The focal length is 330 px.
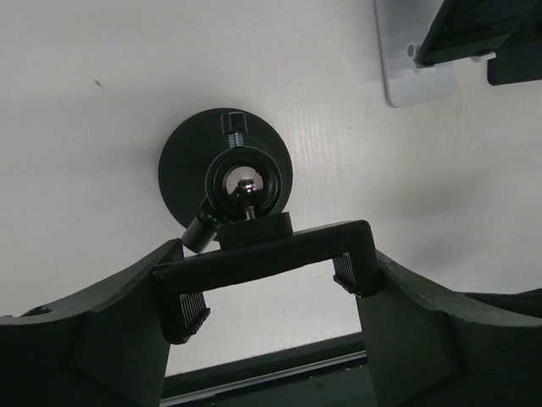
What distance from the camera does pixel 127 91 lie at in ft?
0.872

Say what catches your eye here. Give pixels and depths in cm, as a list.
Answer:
- black U-shaped cradle (271, 246): 10.7 cm
- small white stand (415, 80): 30.1 cm
- shiny ball joint (244, 182): 11.5 cm

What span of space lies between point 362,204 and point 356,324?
0.420 feet

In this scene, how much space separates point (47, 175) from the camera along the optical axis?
0.268 m

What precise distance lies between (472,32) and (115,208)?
306 mm

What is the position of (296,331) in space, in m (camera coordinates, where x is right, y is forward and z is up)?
(0.024, 0.337, -0.124)

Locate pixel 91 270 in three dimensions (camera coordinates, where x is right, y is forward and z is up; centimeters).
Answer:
(-16.0, 28.9, -5.4)

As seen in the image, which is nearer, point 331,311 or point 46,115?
point 46,115

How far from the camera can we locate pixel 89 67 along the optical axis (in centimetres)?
25.8

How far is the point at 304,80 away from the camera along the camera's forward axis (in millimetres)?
288

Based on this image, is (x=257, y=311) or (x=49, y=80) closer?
(x=49, y=80)

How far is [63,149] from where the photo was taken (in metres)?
0.266

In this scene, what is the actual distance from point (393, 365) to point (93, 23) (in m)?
0.299

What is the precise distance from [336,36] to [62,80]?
0.744 ft

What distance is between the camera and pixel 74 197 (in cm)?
27.5

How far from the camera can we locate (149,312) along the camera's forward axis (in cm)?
10.2

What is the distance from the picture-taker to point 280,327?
1.092ft

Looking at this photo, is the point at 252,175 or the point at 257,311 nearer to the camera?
the point at 252,175
